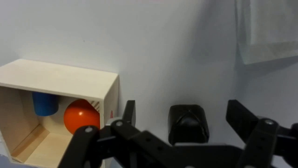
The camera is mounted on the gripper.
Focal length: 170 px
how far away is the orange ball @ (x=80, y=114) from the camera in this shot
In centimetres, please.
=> 20.9 cm
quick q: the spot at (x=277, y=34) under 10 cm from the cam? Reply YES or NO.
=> NO
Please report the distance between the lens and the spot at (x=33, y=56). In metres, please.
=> 0.228 m
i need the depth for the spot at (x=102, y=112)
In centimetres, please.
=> 18.0 cm
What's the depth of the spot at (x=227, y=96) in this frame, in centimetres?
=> 22.7 cm
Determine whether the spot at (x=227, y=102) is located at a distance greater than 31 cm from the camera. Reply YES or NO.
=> NO
